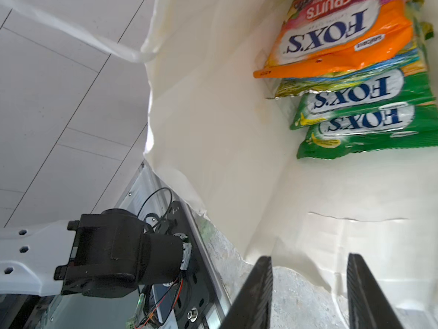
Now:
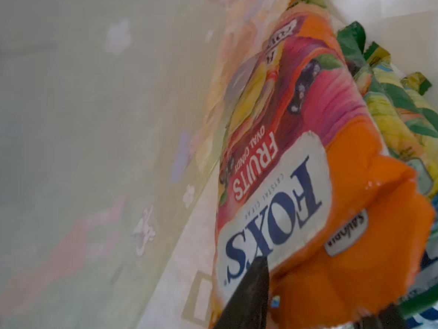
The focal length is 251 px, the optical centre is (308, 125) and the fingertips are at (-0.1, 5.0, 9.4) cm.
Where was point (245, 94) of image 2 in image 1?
out of view
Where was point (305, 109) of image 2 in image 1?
out of view
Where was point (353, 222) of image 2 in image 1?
[375, 38]
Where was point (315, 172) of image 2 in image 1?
[367, 16]
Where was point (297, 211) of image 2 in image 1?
[347, 31]
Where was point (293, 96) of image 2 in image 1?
out of view
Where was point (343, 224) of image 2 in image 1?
[369, 38]
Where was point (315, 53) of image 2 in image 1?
out of view
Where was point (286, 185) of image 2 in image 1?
[346, 18]
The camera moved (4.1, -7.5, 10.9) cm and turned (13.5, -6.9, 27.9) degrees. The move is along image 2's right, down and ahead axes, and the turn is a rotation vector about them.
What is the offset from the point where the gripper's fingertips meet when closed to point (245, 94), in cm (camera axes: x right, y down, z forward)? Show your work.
Same point in image 1: out of view, so can't triangulate
Depth ≈ 14.8 cm
Right of the camera = (x − centre x) × depth / focal length = (245 − 308) × 14.8 / 251 = -3.7 cm
Down from the camera = (y − centre y) × depth / focal length = (94 − 125) × 14.8 / 251 = -1.8 cm
From the fingertips = (right, down, depth) − fingertips = (-3.7, -1.8, 14.8) − (-0.1, 5.0, 9.4) = (-3.6, -6.8, 5.4) cm
Between the fingers? no
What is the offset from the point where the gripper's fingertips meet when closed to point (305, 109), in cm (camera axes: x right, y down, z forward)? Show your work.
Same point in image 1: out of view, so can't triangulate
Depth ≈ 10.3 cm
Right of the camera = (x − centre x) × depth / focal length = (305 − 308) × 10.3 / 251 = -0.1 cm
Down from the camera = (y − centre y) × depth / focal length = (109 − 125) × 10.3 / 251 = -0.7 cm
From the fingertips = (right, down, depth) − fingertips = (-0.1, -0.7, 10.3) − (-0.1, 5.0, 9.4) = (0.0, -5.7, 0.9) cm
Between the fingers? no
